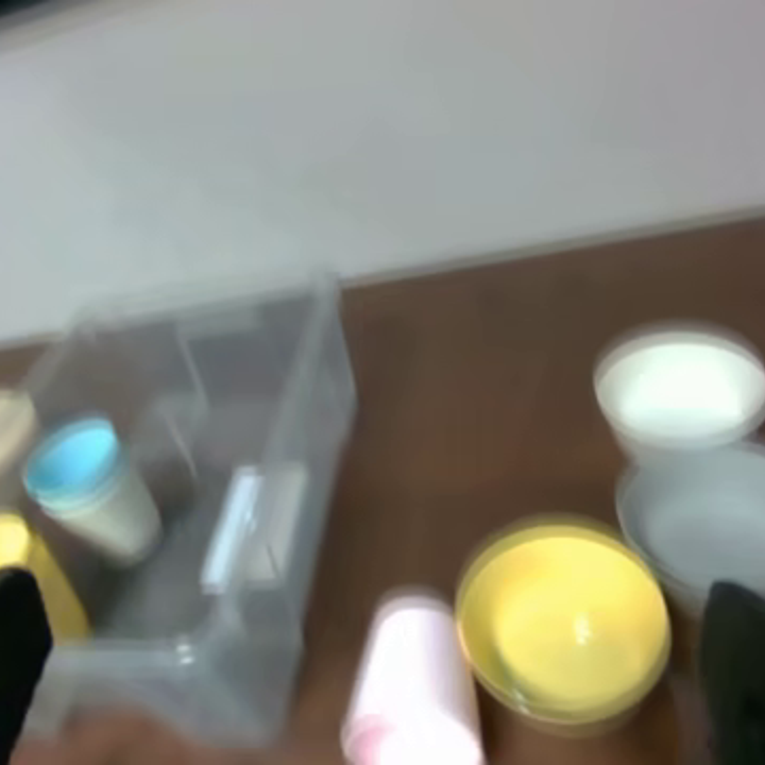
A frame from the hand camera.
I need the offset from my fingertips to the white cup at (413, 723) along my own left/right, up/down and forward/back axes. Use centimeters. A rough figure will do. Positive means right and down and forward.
(+3, +25, +19)
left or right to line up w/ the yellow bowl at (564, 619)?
right
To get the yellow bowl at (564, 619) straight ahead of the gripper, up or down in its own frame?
down
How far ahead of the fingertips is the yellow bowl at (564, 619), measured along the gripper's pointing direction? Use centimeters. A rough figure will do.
27
